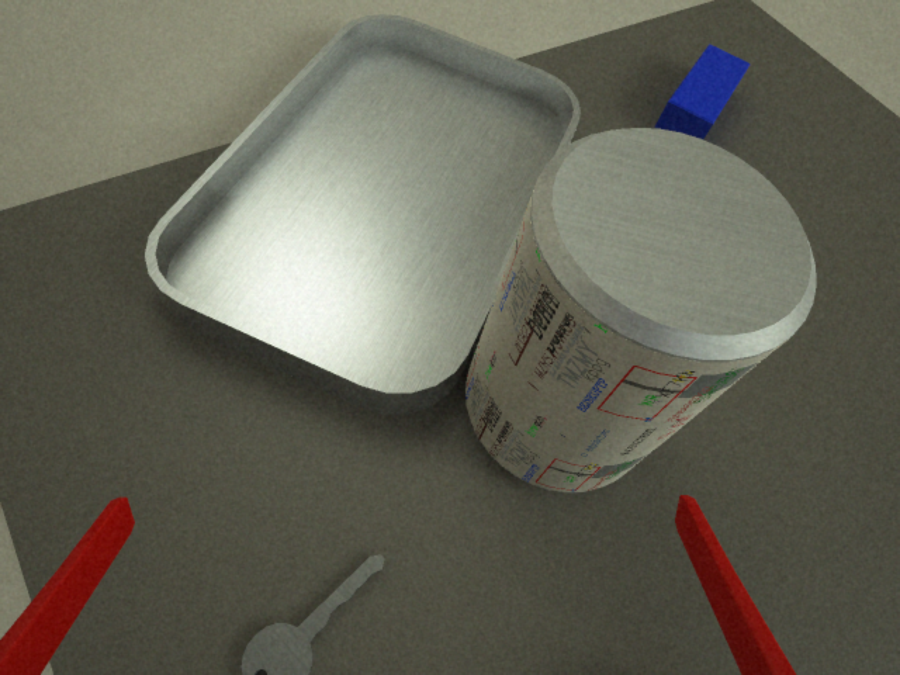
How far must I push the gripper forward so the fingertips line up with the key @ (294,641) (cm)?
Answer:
Approximately 3.8 centimeters
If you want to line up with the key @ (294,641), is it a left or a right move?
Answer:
Left
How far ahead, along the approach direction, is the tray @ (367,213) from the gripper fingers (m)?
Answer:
Approximately 0.186 meters
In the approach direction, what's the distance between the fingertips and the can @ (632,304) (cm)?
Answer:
Approximately 3.7 centimeters
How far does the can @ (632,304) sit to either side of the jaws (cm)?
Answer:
Right: 4.9 centimeters
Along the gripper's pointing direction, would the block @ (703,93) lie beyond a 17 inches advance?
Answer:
No
